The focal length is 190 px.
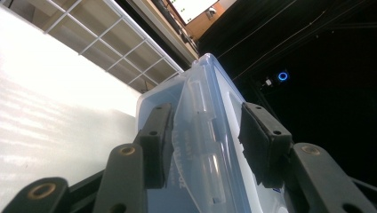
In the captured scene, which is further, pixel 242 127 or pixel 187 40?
pixel 187 40

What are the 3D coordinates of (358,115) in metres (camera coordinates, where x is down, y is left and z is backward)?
(0.049, -0.904, -1.017)

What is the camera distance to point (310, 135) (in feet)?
3.635

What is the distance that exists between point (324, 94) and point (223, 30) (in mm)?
987

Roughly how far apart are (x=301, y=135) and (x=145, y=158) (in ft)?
4.144

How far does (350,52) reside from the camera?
110.0 centimetres

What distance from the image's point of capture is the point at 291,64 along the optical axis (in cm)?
126.7

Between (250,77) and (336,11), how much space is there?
587mm

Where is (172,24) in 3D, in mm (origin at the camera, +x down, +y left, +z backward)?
(-611, 124, -1426)

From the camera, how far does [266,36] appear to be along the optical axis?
1.198 meters

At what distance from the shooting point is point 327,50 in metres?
1.170

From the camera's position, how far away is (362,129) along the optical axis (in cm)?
99.7

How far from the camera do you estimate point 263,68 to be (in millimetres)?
1271

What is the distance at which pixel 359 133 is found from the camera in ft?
3.272

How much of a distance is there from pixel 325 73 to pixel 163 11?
1.116m

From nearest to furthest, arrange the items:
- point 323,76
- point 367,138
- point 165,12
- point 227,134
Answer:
point 227,134
point 367,138
point 323,76
point 165,12

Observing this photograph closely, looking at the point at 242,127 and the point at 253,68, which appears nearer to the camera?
the point at 242,127
